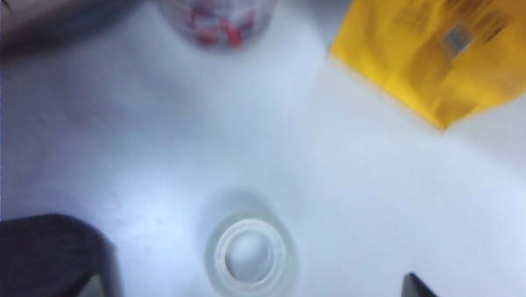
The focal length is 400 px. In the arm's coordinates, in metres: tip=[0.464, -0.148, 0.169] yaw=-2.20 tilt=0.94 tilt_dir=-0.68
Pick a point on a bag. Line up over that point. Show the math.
Bag: pixel (456, 22)
Going straight down, the gripper lands at: (250, 292)
Gap right in the image ~ 0.090 m
Gap up in the image ~ 0.119 m
Image right, in the arm's axes = (cos(yaw), sin(yaw)) = (cos(-2.20), sin(-2.20)) = (-0.589, -0.808)
Image up, in the arm's axes = (-sin(yaw), cos(yaw)) = (0.808, -0.589)
Move = gap right * image right + gap up * image up = 0.090 * (-0.589, -0.808) + 0.119 * (0.808, -0.589) = (0.043, -0.143) m
Goal = tip + move = (0.464, -0.148) + (0.043, -0.143) = (0.507, -0.291) m
Distance to move = sqrt(0.043**2 + (-0.143)**2) = 0.149 m
Lined up before the move (within 0.02 m)? 0.149 >= 0.02, so no
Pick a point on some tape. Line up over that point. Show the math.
Tape: pixel (252, 259)
Going straight down, the gripper lands at: (250, 292)
Gap right in the image ~ 0.000 m
Gap up in the image ~ 0.016 m
Image right, in the arm's axes = (cos(yaw), sin(yaw)) = (cos(-2.20), sin(-2.20)) = (-0.589, -0.808)
Image up, in the arm's axes = (-sin(yaw), cos(yaw)) = (0.808, -0.589)
Move = gap right * image right + gap up * image up = 0.000 * (-0.589, -0.808) + 0.016 * (0.808, -0.589) = (0.013, -0.009) m
Goal = tip + move = (0.464, -0.148) + (0.013, -0.009) = (0.477, -0.157) m
Distance to move = sqrt(0.013**2 + (-0.009)**2) = 0.016 m
Lined up before the move (within 0.02 m)? 0.016 < 0.02, so yes
